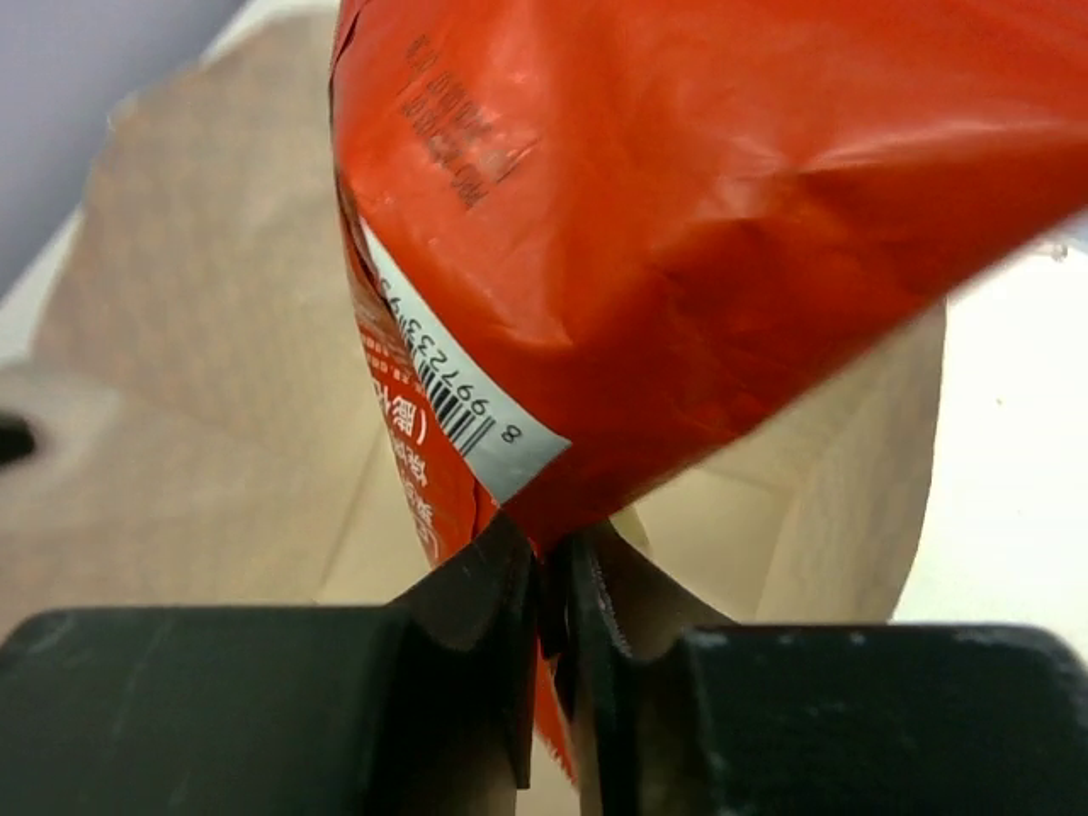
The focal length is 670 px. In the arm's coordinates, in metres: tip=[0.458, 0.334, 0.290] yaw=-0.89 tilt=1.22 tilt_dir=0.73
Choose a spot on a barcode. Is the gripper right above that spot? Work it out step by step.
Barcode: at (466, 429)
Where the gripper would land: (551, 499)
Gap right in the picture ≈ -0.003 m
Gap up in the picture ≈ -0.002 m
Picture right, in the arm's axes = (cos(yaw), sin(yaw)) = (cos(-0.89), sin(-0.89)) = (0.629, -0.777)
Picture up, in the arm's axes = (-sin(yaw), cos(yaw)) = (0.777, 0.629)
Move = gap right * picture right + gap up * picture up = -0.003 * (0.629, -0.777) + (-0.002) * (0.777, 0.629) = (-0.003, 0.001) m
Goal = tip + move = (0.458, 0.334) + (-0.003, 0.001) = (0.455, 0.335) m
Length of the move = sqrt((-0.003)^2 + 0.001^2) = 0.003 m
Lined up (within 0.02 m)? 0.003 < 0.02, so yes
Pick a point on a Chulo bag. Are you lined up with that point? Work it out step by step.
Chulo bag: at (633, 216)
Where the gripper would land: (551, 499)
Gap right in the picture ≈ 0.023 m
Gap up in the picture ≈ 0.015 m
Picture right, in the arm's axes = (cos(yaw), sin(yaw)) = (cos(-0.89), sin(-0.89)) = (0.629, -0.777)
Picture up, in the arm's axes = (-sin(yaw), cos(yaw)) = (0.777, 0.629)
Move = gap right * picture right + gap up * picture up = 0.023 * (0.629, -0.777) + 0.015 * (0.777, 0.629) = (0.026, -0.008) m
Goal = tip + move = (0.458, 0.334) + (0.026, -0.008) = (0.484, 0.326) m
Length of the move = sqrt(0.026^2 + (-0.008)^2) = 0.027 m
Lined up (within 0.02 m)? 0.027 >= 0.02, so no
